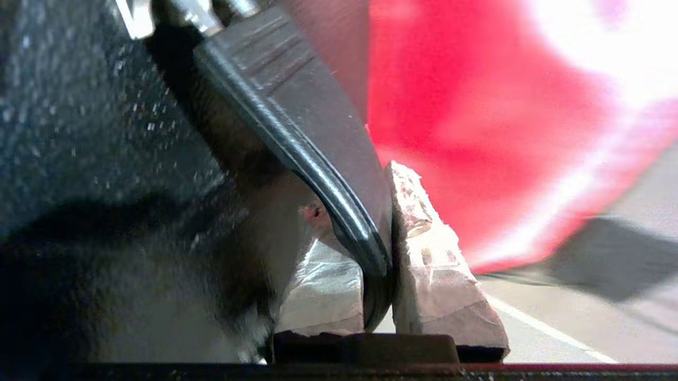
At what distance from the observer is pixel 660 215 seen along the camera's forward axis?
0.28 metres

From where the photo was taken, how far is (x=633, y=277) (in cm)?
35.0

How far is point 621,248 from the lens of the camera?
33.1cm
